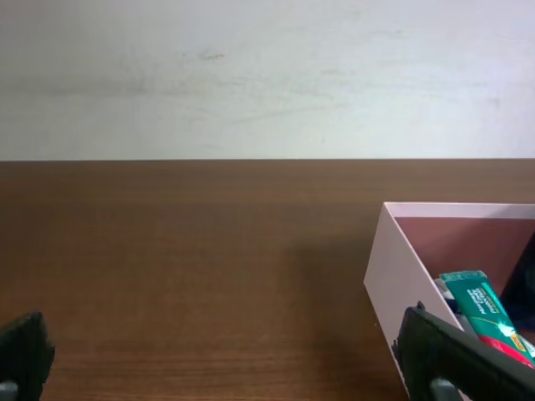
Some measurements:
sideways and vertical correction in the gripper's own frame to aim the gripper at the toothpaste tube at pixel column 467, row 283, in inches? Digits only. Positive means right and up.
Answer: (7.2, -4.1)
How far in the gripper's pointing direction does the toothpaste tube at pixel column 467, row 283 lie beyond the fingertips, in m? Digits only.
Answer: 0.147
